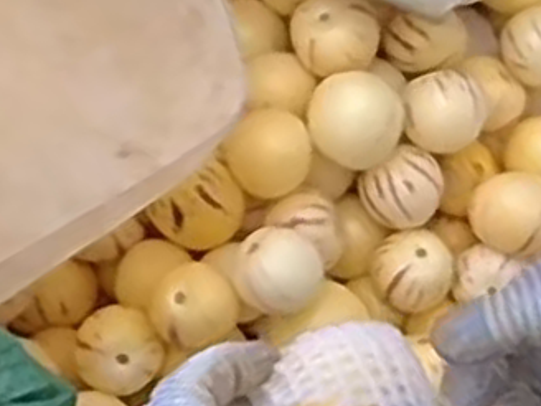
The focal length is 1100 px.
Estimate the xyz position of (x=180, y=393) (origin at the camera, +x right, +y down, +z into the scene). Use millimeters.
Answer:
(-30, 64, 372)

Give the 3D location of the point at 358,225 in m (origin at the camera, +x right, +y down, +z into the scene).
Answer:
(0.062, 0.016, 0.770)

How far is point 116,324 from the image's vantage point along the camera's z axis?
27.47 inches

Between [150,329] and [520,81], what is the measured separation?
313 millimetres

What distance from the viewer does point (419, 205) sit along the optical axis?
0.73 m

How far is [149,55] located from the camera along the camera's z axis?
0.69 meters

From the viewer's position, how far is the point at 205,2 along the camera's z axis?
64.9cm

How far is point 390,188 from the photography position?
730 millimetres

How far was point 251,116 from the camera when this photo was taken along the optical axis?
2.367 ft

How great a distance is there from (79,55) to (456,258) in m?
0.28

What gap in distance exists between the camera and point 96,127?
2.249 ft

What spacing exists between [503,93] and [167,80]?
243 mm

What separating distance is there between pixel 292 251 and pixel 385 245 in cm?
10.3

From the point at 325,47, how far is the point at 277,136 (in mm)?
70

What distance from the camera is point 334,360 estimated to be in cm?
38.4

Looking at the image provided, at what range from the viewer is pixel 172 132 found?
2.169 feet

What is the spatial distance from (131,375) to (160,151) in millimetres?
142

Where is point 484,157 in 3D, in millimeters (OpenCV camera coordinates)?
(154, -33, 781)
